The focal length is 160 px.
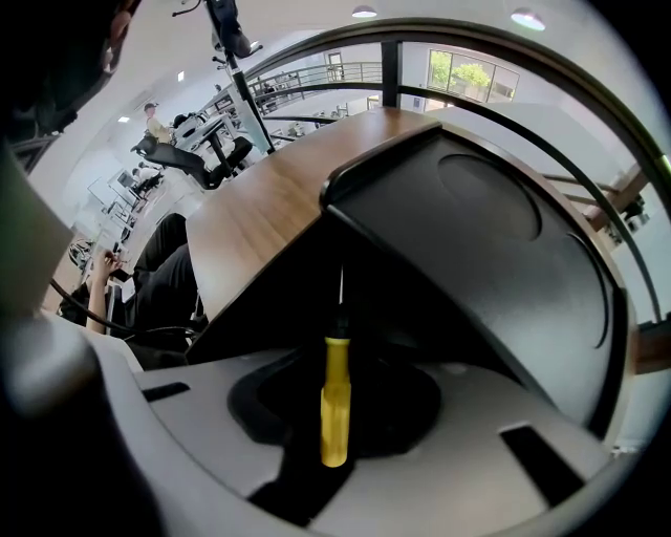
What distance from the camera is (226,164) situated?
1.031 meters

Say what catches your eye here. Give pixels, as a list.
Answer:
- screwdriver [336,404]

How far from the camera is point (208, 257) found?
179mm

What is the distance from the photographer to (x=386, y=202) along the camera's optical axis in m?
0.080

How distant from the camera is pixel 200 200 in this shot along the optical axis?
1752mm

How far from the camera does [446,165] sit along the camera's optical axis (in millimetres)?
88

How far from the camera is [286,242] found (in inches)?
6.69

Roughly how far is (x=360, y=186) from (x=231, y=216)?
0.686 feet

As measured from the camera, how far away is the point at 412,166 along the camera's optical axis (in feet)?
0.294

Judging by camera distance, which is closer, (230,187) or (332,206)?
(332,206)

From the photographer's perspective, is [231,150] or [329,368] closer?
[329,368]

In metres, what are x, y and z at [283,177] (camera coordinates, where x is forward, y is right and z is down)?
(0.226, -0.084, -0.138)

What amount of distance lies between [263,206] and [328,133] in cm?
22.9

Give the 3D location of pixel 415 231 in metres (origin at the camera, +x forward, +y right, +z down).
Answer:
(0.070, 0.037, -0.016)

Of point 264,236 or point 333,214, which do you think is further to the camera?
point 264,236

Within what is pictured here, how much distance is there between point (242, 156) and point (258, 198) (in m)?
1.463

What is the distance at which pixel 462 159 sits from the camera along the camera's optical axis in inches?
3.51

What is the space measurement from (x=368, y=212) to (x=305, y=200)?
0.463 feet
